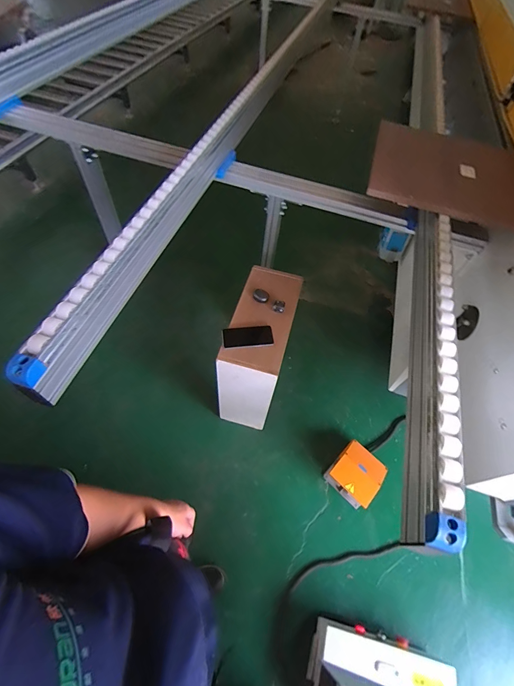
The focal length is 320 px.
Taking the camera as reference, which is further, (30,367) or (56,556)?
(30,367)

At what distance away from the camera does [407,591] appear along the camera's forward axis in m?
1.130

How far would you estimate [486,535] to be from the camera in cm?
119.7

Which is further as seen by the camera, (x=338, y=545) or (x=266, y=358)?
(x=338, y=545)

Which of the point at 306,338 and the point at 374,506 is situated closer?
the point at 374,506

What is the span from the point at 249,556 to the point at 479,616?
81.9 centimetres

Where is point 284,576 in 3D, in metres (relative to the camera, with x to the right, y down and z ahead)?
(0.099, 0.829, 1.128)

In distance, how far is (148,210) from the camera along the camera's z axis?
0.771 m

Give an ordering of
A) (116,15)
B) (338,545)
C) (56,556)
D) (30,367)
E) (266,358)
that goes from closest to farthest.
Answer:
(56,556), (30,367), (266,358), (338,545), (116,15)

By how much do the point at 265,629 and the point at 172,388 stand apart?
1025mm

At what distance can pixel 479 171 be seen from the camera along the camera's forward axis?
0.917 m

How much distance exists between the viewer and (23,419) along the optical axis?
5.154 feet

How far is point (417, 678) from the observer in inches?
35.98

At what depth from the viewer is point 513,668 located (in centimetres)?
102.8

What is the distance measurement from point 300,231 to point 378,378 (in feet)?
3.270

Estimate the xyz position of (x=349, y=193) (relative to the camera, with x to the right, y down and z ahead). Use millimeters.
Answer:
(307, -496, 1056)

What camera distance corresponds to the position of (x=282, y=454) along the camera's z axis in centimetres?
136.1

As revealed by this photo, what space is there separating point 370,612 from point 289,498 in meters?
0.436

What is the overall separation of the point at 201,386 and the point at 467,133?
1.779 meters

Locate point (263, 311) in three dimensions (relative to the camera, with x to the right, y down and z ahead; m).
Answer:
(0.021, -0.108, 1.085)

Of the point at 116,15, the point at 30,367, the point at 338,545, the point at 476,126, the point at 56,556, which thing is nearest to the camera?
the point at 56,556

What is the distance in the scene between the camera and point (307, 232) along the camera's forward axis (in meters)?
1.969

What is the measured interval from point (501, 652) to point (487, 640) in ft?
0.146
